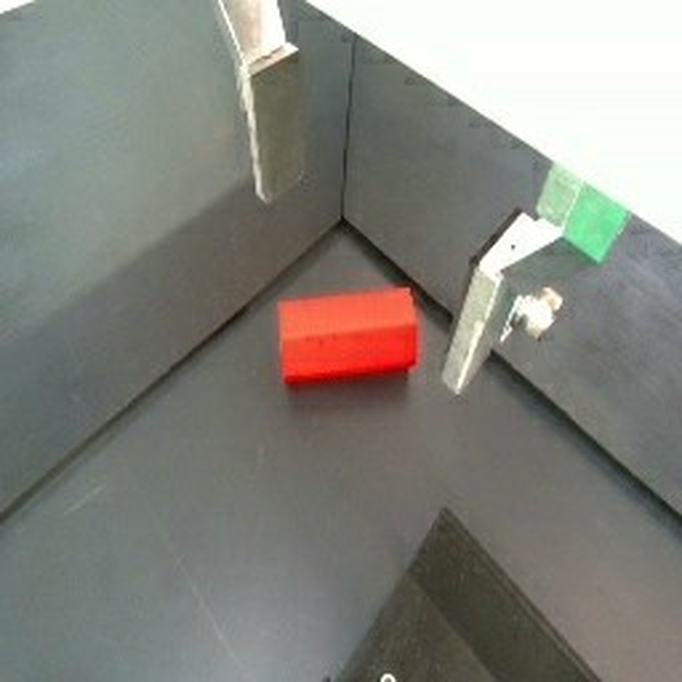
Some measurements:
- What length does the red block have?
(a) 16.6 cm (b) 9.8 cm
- (b)
